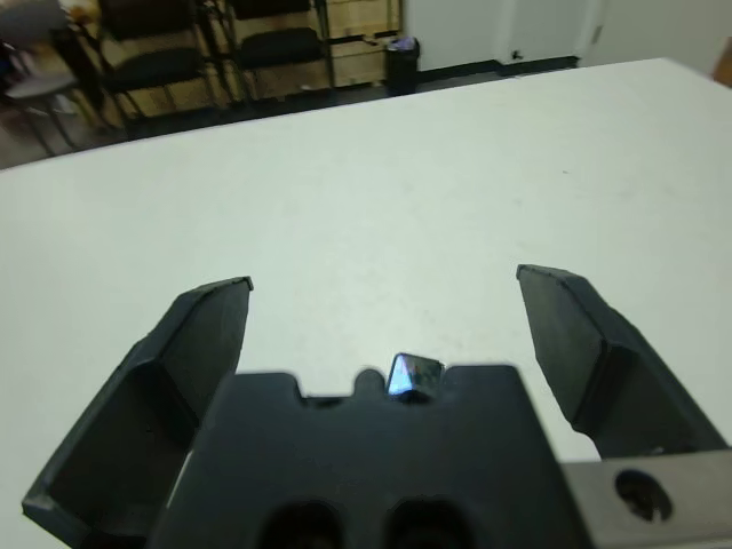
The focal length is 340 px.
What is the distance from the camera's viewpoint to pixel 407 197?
0.992ft

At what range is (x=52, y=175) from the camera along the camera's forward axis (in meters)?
0.365

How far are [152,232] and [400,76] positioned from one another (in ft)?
7.133

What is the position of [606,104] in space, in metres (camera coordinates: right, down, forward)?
(0.270, -0.223, 0.396)

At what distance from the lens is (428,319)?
0.219 metres

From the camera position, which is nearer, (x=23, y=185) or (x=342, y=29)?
(x=23, y=185)

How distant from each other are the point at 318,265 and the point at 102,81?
1.992 metres

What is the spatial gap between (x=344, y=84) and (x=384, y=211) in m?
2.269

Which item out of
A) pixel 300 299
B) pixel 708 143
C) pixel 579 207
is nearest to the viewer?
pixel 300 299

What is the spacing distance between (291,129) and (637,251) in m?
0.365

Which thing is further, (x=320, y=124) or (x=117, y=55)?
(x=117, y=55)

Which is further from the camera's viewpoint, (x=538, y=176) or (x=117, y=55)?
(x=117, y=55)

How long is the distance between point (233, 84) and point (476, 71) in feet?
4.958

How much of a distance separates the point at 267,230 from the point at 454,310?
16.9 cm

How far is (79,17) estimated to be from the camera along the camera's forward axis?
1.533 m

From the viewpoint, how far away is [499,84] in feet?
1.481

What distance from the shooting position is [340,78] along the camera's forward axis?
214.2 cm

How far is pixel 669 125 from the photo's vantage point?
0.360 meters

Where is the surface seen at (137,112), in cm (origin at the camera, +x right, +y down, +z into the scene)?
(-129.4, -97.5, 180.7)

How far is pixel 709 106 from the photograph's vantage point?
1.263 feet

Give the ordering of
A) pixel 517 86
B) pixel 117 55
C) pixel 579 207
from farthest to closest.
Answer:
1. pixel 117 55
2. pixel 517 86
3. pixel 579 207

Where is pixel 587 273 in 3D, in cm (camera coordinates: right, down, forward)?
(14.6, -1.4, 23.6)

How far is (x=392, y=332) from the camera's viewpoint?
0.214 meters
